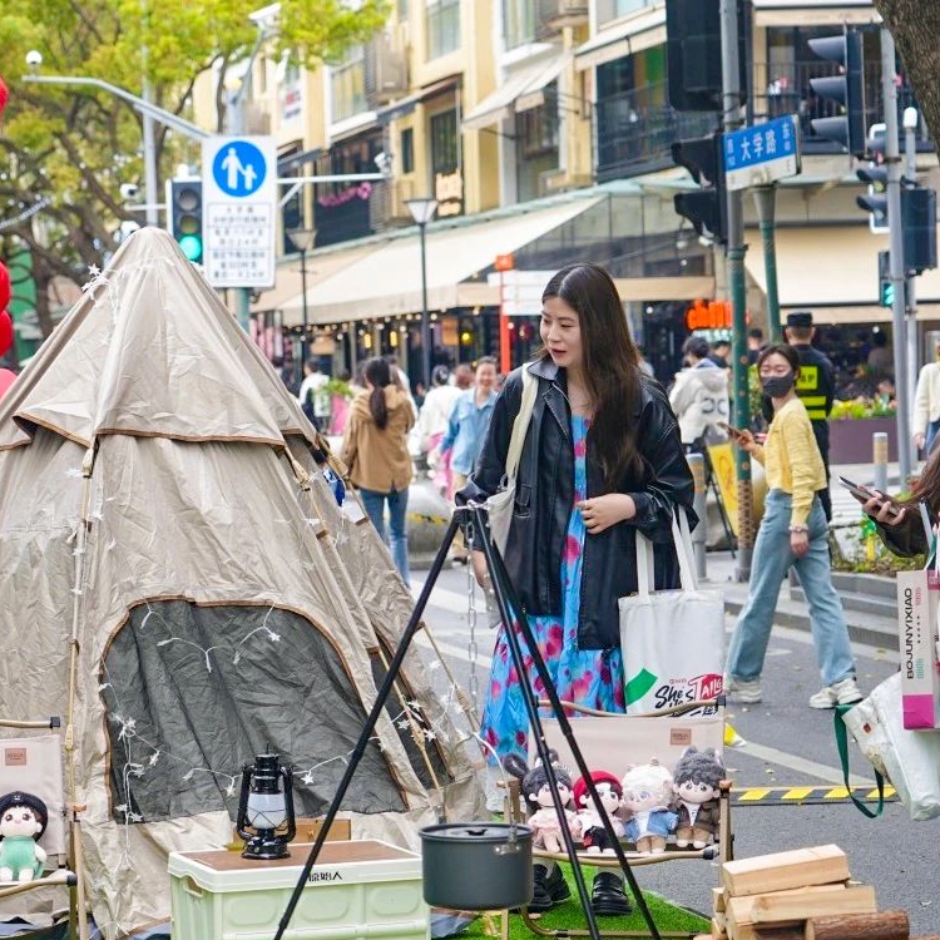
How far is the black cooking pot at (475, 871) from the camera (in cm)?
523.0
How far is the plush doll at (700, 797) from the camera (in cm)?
706.2
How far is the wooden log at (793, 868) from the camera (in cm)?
595.3
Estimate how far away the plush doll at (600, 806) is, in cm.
714.5
